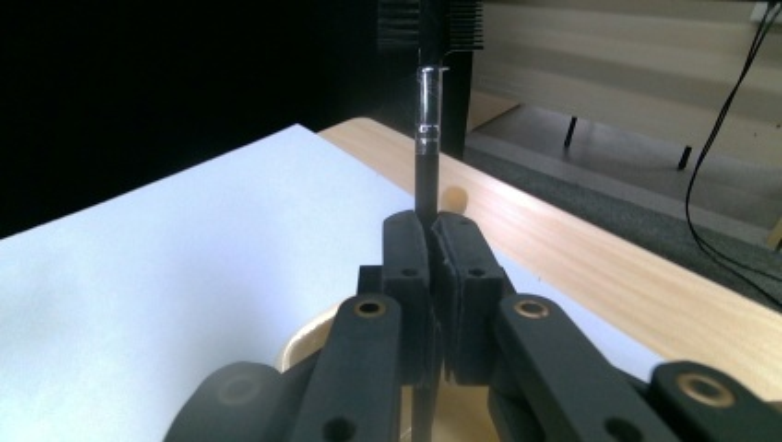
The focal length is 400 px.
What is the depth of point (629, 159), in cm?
154.1
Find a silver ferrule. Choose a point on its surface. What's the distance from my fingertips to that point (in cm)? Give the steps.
Where the fingertips would meet: at (422, 251), depth ≈ 11.2 cm
Silver ferrule: at (430, 72), depth ≈ 10.8 cm
Forward = object depth - fingertip depth = 10.8 - 11.2 = -0.4 cm
Right of the fingertips ≈ 0.2 cm
Down from the fingertips ≈ -4.8 cm
Distance = √(forward² + right² + down²) = √((-0.4)² + 0.2² + (-4.8)²) = 4.8 cm
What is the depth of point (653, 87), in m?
1.130
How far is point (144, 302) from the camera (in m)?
0.311
